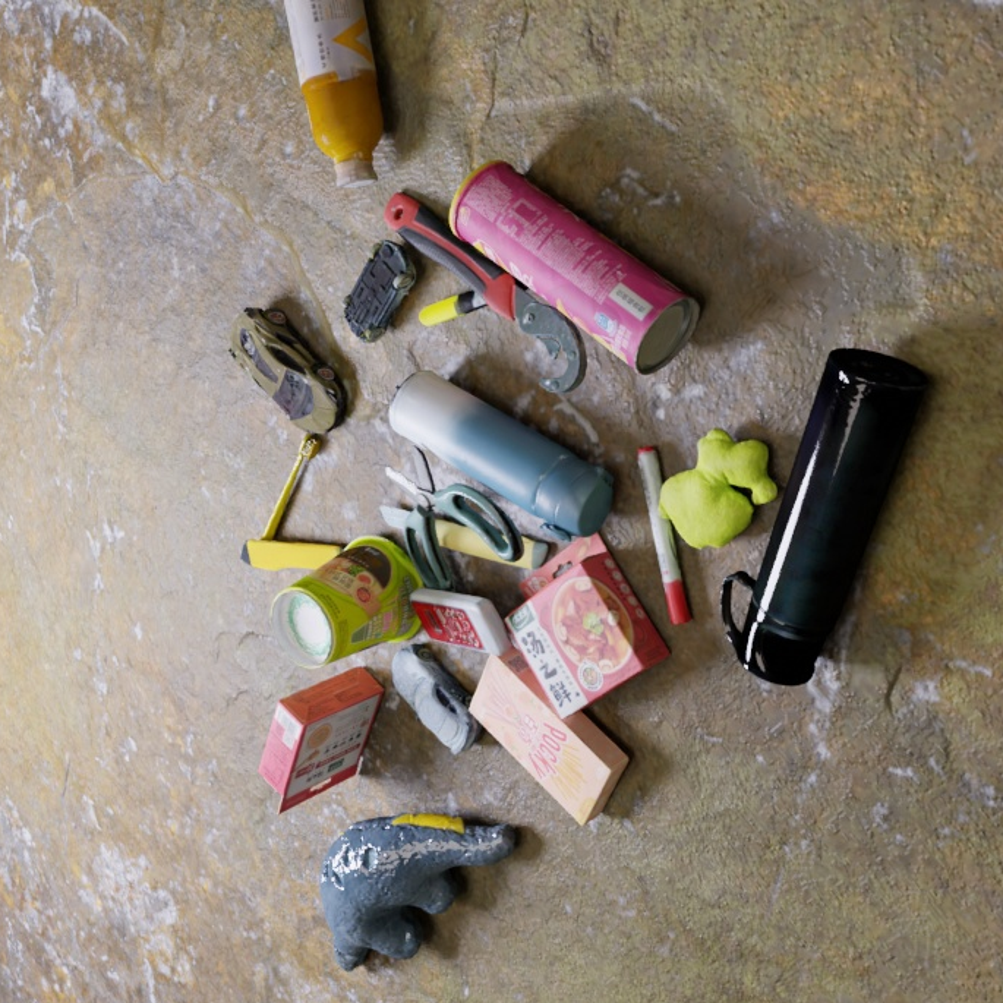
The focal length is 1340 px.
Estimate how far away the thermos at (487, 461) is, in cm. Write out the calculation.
Edges: (394, 393), (607, 516)
Actual span across the line of sight ≈ 21.0 cm
Span in pixels = √((607 - 394)² + (516 - 393)²) = 246 px
Depth = focal length × actual span / span in pixels = 1340 × 21.0 / 246 = 114.4 cm
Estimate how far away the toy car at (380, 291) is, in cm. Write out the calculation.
Edges: (406, 247), (354, 334)
Actual span across the line of sight ≈ 9.3 cm
Span in pixels = √((406 - 354)² + (334 - 247)²) = 101 px
Depth = focal length × actual span / span in pixels = 1340 × 9.3 / 101 = 123.4 cm
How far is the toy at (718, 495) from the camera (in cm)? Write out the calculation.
Edges: (765, 443), (678, 535)
Actual span across the line of sight ≈ 9.7 cm
Span in pixels = √((765 - 678)² + (535 - 443)²) = 127 px
Depth = focal length × actual span / span in pixels = 1340 × 9.7 / 127 = 102.3 cm
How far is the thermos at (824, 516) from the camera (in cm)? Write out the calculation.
Edges: (894, 357), (750, 672)
Actual span across the line of sight ≈ 24.7 cm
Span in pixels = √((894 - 750)² + (672 - 357)²) = 346 px
Depth = focal length × actual span / span in pixels = 1340 × 24.7 / 346 = 95.7 cm
